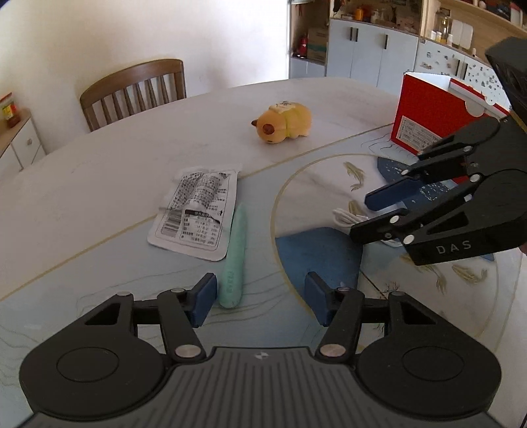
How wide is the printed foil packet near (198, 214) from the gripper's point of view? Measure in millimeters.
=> 60 mm
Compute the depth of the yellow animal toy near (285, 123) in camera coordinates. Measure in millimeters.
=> 271 mm
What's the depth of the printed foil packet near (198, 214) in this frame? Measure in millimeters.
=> 193 mm
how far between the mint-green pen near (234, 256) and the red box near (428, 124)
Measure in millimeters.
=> 294 mm
